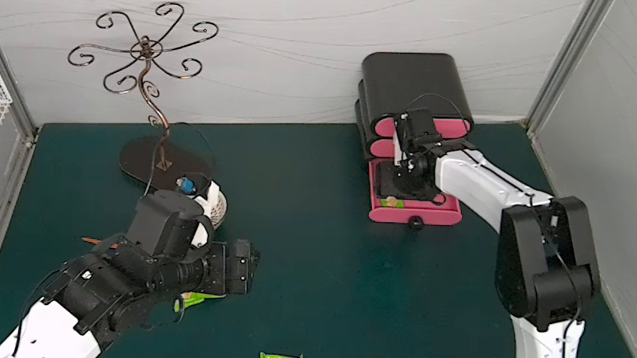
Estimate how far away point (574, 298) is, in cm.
58.9
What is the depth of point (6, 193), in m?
1.184
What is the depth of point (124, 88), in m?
0.839
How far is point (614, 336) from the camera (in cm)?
92.9
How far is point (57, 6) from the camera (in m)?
1.025
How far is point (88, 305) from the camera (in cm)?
49.3
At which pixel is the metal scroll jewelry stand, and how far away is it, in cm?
(145, 161), 114.5 cm
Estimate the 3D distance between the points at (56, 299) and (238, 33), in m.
0.737
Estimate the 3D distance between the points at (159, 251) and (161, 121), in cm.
52.7
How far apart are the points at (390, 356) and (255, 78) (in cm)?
63.5
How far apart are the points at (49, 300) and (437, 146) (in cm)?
57.1
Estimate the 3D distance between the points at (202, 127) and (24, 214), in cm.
42.0
